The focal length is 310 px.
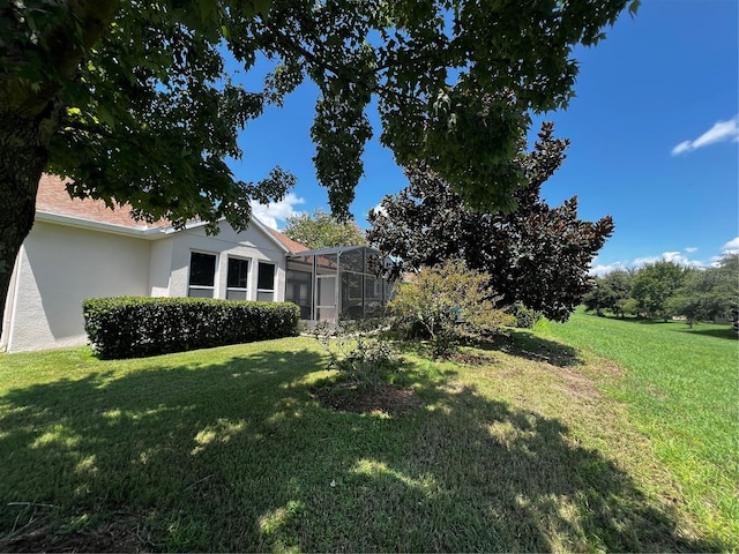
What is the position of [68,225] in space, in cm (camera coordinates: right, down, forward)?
(-848, -145, 868)

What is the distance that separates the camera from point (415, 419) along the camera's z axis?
3949 mm

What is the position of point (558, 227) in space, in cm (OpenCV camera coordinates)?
(492, -128, 803)

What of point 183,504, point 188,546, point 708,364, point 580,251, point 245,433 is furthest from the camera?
point 708,364

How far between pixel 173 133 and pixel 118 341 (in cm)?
610

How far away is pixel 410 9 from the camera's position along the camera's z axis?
352cm

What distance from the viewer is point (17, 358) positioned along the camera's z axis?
7230mm

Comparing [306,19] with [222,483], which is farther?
[306,19]

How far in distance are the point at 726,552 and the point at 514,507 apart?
1.47 meters

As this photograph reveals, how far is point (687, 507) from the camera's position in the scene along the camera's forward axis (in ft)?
8.83

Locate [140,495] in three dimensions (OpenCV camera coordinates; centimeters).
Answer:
(-181, 173, 244)

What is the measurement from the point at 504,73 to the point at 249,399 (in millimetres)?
5313

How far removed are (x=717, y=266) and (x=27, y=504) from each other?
57.0 metres

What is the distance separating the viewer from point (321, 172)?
194 inches

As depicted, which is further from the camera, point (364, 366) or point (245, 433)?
point (364, 366)

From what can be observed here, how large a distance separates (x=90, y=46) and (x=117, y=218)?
1076 cm

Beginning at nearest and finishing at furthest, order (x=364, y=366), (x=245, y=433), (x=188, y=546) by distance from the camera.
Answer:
1. (x=188, y=546)
2. (x=245, y=433)
3. (x=364, y=366)

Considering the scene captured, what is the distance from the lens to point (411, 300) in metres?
7.66

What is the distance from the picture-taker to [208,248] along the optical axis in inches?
448

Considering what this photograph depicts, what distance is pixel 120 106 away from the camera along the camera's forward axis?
3.18 meters

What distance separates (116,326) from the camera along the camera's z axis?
7.29m

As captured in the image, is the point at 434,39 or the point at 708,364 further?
the point at 708,364

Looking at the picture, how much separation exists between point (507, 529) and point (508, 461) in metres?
0.97
